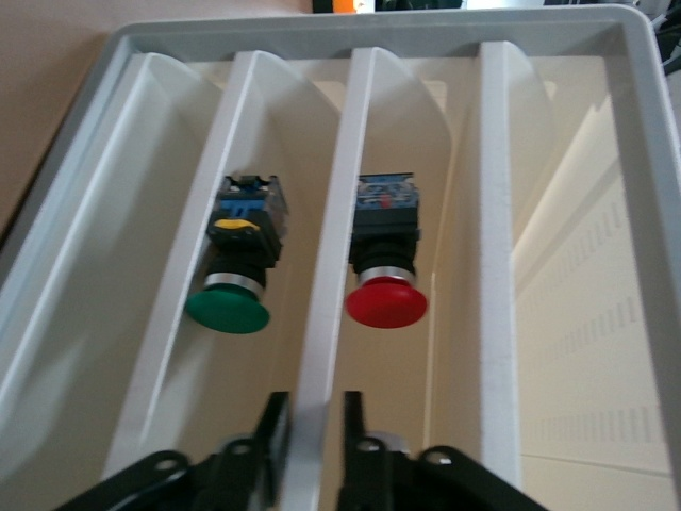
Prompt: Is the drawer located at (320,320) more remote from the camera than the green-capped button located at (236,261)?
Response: Nope

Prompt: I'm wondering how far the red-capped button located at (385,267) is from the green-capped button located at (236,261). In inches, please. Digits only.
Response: 3

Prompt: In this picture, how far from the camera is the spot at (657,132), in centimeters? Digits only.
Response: 17

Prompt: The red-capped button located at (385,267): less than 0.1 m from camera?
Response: Nope

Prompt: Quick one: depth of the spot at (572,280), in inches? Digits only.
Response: 10

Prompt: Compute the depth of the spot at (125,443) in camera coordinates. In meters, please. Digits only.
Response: 0.15

